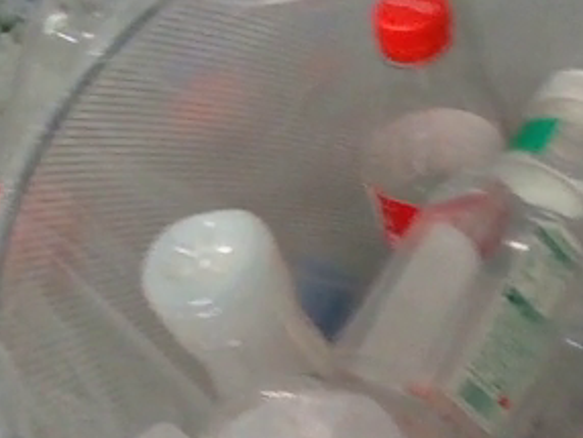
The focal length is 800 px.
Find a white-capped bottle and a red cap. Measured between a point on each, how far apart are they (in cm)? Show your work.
White-capped bottle: at (217, 276), depth ≈ 30.6 cm
Red cap: at (414, 15), depth ≈ 29.9 cm
Difference across the image ≈ 12.4 cm
Depth difference = 30.6 - 29.9 = 0.7 cm
Straight-line distance = sqrt(difference across the image^2 + depth difference^2) = sqrt(12.4^2 + 0.7^2) = 12.4 cm
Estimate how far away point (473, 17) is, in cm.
31.2
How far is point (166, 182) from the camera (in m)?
0.336
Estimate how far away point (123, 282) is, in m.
0.301
